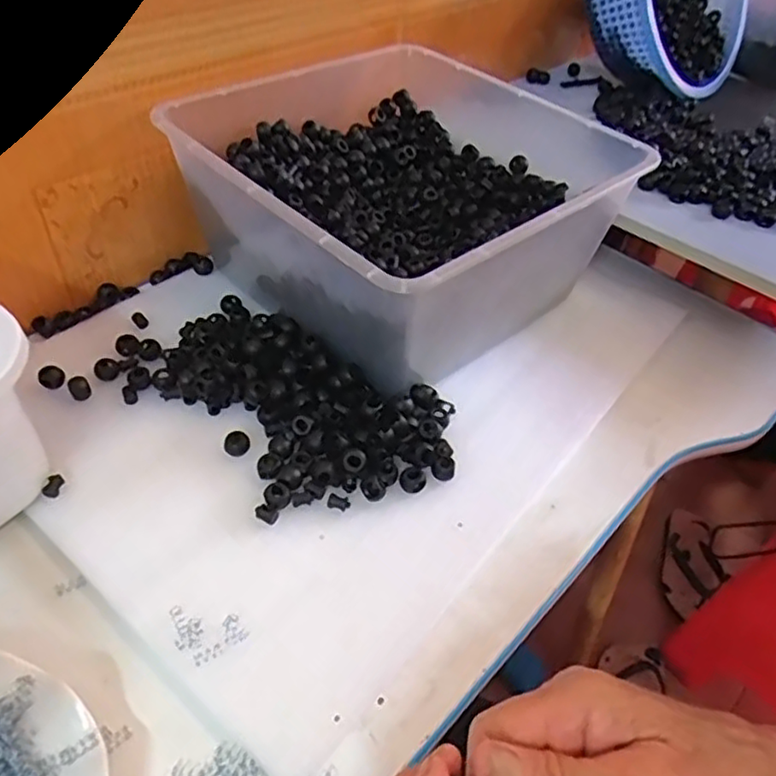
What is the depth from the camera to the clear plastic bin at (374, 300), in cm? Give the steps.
Edge pixels: (159, 105), (509, 339)
Physical size across the line of sight ≈ 37.0 cm
Size in the image = √((509 - 159)² + (339 - 105)²) = 421 px
Focal length ≈ 640 px
Distance from the camera = focal length · physical size / size in the image = 640 · 37.0 / 421 = 56.2 cm
